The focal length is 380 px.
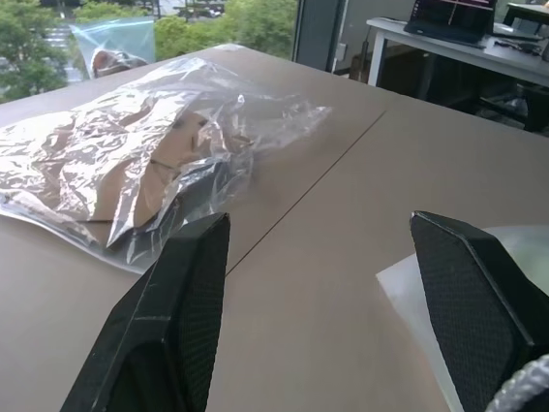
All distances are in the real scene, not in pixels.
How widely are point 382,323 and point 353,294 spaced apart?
2.9 cm

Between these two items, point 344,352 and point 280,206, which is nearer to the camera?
point 344,352

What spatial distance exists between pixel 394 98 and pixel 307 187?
37.6cm

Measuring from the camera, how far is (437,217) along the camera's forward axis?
0.299 feet

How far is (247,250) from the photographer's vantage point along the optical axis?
30.3cm

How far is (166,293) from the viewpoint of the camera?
0.065 m

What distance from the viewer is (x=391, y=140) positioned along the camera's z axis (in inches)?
20.08

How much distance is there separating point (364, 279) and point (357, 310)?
1.28 inches

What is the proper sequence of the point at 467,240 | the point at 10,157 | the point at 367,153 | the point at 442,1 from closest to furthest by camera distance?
the point at 467,240 → the point at 10,157 → the point at 367,153 → the point at 442,1

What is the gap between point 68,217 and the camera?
0.274m

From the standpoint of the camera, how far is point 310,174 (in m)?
0.411

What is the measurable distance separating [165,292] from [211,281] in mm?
17

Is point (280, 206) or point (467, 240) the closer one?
point (467, 240)

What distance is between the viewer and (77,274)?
259mm

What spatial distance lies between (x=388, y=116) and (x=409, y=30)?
97.4 centimetres

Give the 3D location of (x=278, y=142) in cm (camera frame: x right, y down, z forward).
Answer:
(0.5, -7.5, 45.6)

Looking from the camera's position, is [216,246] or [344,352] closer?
[216,246]

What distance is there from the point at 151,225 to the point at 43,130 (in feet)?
0.575

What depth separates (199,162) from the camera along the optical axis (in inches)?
13.07

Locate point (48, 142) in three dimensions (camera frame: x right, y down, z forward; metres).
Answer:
(-0.201, -0.057, 0.345)

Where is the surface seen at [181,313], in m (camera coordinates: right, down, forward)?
(-0.015, 0.018, 0.064)

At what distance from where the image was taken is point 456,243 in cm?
7.7

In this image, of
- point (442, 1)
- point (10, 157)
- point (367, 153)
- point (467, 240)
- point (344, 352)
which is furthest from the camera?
point (442, 1)
